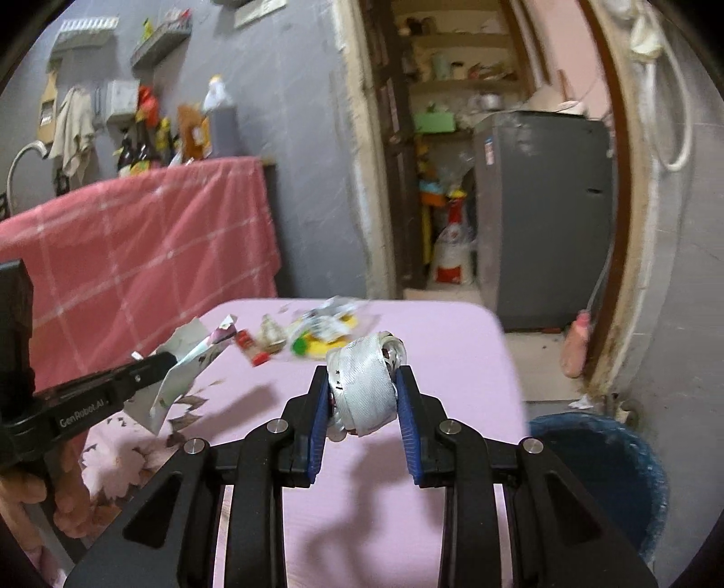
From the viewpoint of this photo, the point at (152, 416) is 144 mm away.
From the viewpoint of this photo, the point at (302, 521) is 125 mm away.
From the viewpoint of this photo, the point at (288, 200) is 651 mm away.
